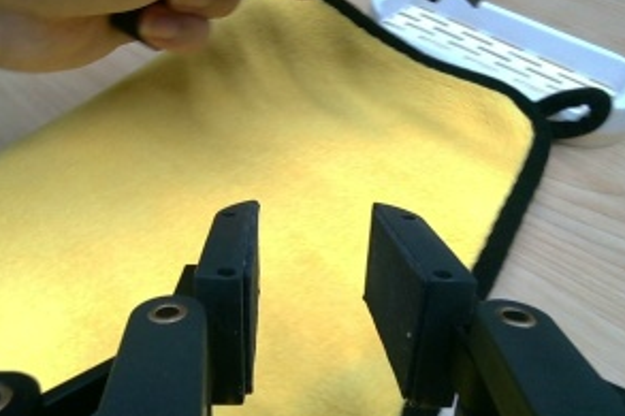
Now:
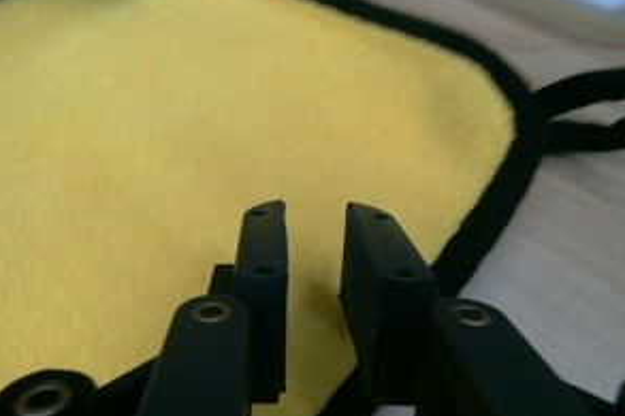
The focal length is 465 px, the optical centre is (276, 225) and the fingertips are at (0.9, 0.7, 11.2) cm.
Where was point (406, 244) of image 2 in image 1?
[440, 245]
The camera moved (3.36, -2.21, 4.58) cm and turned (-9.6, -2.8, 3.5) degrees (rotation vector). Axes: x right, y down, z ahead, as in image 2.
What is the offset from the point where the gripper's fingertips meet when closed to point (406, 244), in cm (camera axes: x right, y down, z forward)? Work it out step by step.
Same point in image 1: (440, 245)
Lens distortion: small
Corrected for the turn = (440, 245) rotated by (9.6, 2.8, -3.5) degrees = (466, 155)
Parallax in y = 155 - 244 = -89 px
Pixels from centre = 155 - 225 = -70 px
Depth = (focal length * move down - pixels from centre * move ahead) / parallax = (465 * (-2.21) - (-70) * 4.58) / (-89) = (-1027.65 - (-320.6)) / (-89) = -707.05 / (-89) = 7.9 cm
Right of the camera = (x - centre x) * depth / focal length = (406 - 276) * 7.9 / 465 = 2.2 cm
Down from the camera = (y - centre y) * depth / focal length = (244 - 225) * 7.9 / 465 = 0.3 cm
From the fingertips = (right, down, depth) - fingertips = (2.2, 0.3, 7.9) - (0.9, 0.7, 11.2) = (1.3, -0.4, -3.3) cm
Between the fingers? maybe
